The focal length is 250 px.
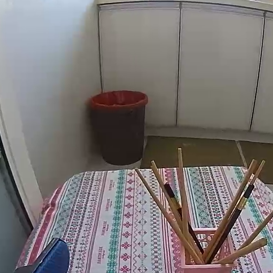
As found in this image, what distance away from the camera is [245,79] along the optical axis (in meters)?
1.17

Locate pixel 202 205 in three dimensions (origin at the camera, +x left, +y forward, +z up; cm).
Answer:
(-14.9, 54.5, -15.4)

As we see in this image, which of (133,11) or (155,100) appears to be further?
(155,100)

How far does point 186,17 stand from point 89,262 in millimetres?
1096

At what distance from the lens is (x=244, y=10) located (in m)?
1.03

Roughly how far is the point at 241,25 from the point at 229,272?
3.666 feet

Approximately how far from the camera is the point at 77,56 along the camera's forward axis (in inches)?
39.57

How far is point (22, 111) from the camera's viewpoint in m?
0.66

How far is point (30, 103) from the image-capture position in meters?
0.70

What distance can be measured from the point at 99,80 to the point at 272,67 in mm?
890

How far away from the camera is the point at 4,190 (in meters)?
0.46

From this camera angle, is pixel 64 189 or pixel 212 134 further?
pixel 212 134

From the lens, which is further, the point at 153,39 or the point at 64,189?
the point at 153,39

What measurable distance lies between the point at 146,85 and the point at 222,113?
421 millimetres

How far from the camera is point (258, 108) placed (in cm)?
123.0

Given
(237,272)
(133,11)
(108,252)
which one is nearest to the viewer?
(237,272)

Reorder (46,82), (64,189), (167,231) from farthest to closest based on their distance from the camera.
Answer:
(46,82) > (64,189) > (167,231)

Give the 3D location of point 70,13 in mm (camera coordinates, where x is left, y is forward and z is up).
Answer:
(268, 880, 475)

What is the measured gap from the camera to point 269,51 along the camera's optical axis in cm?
108.5

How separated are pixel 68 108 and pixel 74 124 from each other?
0.271 ft

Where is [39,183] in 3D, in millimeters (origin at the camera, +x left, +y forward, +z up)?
(312, 754, -138)

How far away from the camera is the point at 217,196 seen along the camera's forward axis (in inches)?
22.37

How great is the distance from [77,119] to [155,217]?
0.66 meters
